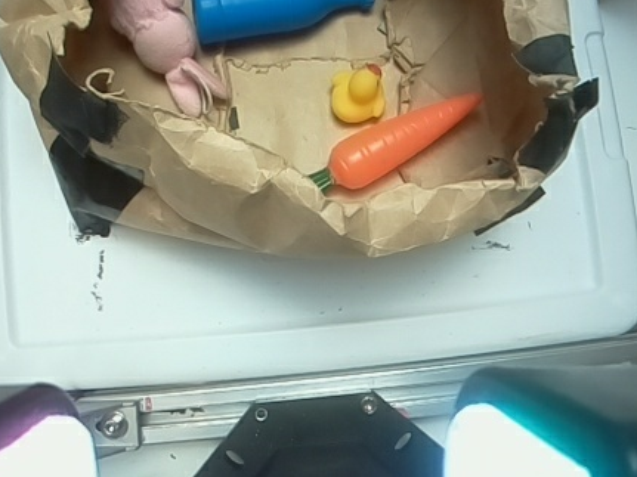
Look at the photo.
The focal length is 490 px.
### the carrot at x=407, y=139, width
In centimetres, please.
2.5 centimetres.

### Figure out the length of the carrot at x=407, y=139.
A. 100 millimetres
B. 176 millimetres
A

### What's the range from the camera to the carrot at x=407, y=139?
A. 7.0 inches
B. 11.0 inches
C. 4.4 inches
B

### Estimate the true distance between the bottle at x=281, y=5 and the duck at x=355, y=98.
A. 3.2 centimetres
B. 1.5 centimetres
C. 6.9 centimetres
C

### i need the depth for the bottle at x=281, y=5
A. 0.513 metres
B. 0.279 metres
B

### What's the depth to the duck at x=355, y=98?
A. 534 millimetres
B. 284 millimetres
B

